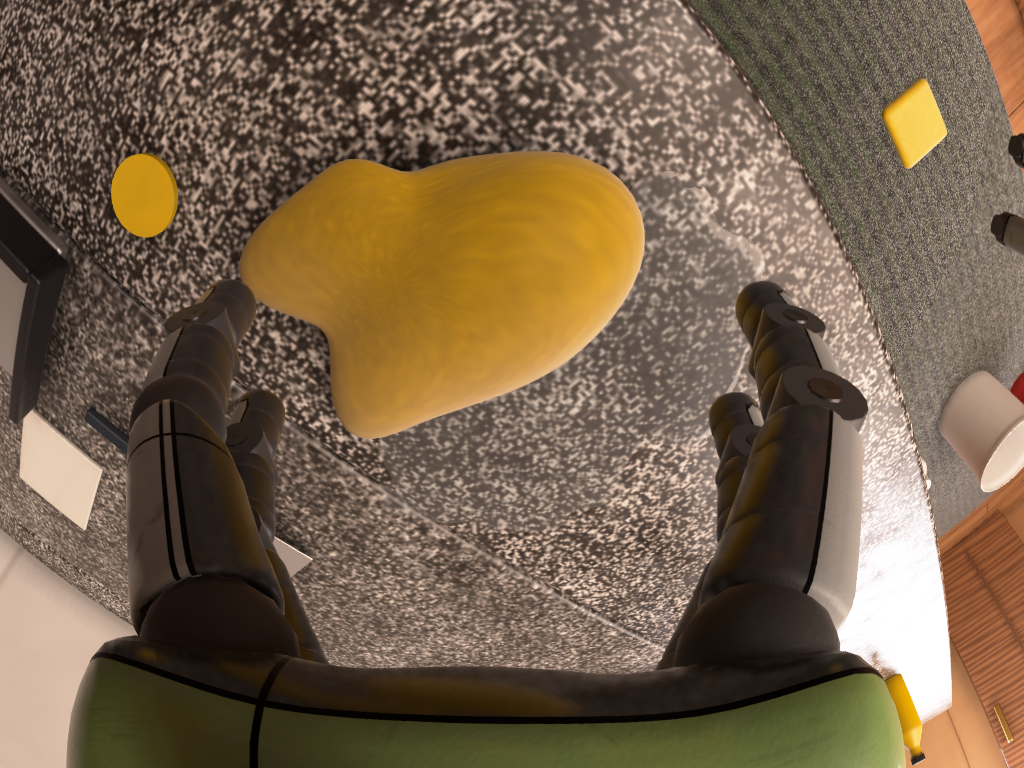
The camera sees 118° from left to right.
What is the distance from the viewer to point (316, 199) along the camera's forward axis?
0.200 m

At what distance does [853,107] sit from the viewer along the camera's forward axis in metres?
0.930

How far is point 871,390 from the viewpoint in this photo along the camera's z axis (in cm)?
30.3

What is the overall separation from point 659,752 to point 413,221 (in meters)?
0.205

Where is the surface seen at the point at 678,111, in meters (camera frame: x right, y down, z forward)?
(0.081, -0.132, 0.208)

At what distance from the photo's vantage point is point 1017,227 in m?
0.123

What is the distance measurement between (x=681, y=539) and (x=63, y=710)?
771 mm

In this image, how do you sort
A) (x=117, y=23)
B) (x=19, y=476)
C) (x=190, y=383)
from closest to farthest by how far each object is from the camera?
1. (x=190, y=383)
2. (x=117, y=23)
3. (x=19, y=476)

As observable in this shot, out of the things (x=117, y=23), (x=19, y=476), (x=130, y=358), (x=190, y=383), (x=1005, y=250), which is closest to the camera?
(x=190, y=383)

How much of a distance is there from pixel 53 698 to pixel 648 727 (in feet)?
2.544

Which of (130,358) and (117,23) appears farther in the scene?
(130,358)

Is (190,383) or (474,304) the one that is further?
(474,304)

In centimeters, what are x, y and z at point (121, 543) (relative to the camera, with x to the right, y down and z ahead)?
(-41.5, 16.9, 39.7)

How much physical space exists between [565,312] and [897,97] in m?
1.420

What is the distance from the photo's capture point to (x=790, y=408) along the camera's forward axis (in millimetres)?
73

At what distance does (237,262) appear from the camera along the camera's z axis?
0.245 meters

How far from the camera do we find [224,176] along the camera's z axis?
218 mm

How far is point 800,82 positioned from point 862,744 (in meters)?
1.348

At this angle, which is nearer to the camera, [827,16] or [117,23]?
[117,23]

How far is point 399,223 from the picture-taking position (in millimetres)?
202

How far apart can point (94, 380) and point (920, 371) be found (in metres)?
2.103

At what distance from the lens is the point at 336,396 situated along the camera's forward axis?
0.276 metres

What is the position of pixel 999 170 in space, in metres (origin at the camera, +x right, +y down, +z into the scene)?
(1.588, -0.695, 0.954)
